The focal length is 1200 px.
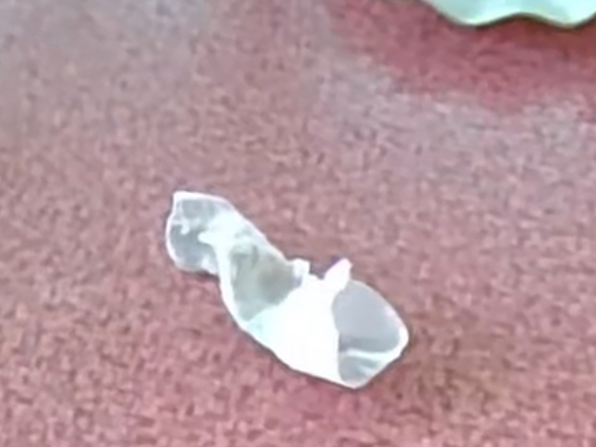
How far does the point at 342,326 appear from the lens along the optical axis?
0.438 metres

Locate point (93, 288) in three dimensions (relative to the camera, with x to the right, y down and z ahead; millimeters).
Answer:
(-80, 25, 475)

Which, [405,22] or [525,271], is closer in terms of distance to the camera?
[525,271]

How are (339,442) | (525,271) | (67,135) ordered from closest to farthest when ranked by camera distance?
(339,442) < (525,271) < (67,135)

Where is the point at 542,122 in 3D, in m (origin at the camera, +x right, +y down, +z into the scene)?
(0.108, -0.045, 0.529)

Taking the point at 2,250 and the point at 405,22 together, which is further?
the point at 405,22

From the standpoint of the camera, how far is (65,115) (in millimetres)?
536

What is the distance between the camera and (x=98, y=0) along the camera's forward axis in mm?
585

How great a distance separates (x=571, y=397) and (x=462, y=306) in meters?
0.055

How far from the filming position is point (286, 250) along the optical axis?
48.3cm

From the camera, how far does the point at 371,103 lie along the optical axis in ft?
1.762

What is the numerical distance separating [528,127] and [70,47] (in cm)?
21.5

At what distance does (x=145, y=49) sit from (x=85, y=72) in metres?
0.030

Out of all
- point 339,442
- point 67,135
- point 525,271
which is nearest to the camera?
point 339,442

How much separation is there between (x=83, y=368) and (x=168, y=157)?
10.9 cm

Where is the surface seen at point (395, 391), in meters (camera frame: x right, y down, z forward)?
(0.036, 0.061, 0.441)

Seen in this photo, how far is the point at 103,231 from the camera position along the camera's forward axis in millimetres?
493

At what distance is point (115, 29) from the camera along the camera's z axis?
570 mm

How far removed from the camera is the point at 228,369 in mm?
450

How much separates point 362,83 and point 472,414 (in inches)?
6.92

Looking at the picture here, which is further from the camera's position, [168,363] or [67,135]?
[67,135]

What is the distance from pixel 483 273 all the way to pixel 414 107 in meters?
0.096

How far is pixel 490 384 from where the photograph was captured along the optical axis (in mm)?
443
